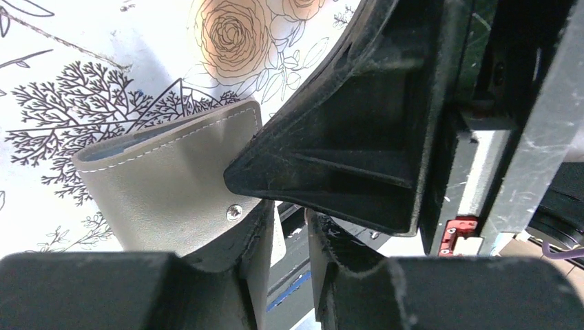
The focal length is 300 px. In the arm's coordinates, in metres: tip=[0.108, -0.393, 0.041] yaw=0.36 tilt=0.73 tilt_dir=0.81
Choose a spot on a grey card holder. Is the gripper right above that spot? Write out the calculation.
Grey card holder: pixel (151, 171)
Spot straight below the gripper: (256, 178)
Gap right in the picture ≈ -0.053 m
Gap up in the picture ≈ 0.035 m
Picture right, in the arm's axes = (cos(yaw), sin(yaw)) = (cos(0.36), sin(0.36)) = (0.936, 0.352)
Picture up, in the arm's axes = (-sin(yaw), cos(yaw)) = (-0.352, 0.936)
Move = gap right × picture right + gap up × picture up = -0.053 × (0.936, 0.352) + 0.035 × (-0.352, 0.936) = (-0.062, 0.014) m
Target = tip + move = (0.108, -0.393) + (-0.062, 0.014) = (0.046, -0.379) m
Length of the move = √((-0.062)² + 0.014²) = 0.064 m
Lined up (within 0.02 m)? 0.064 ≥ 0.02, so no
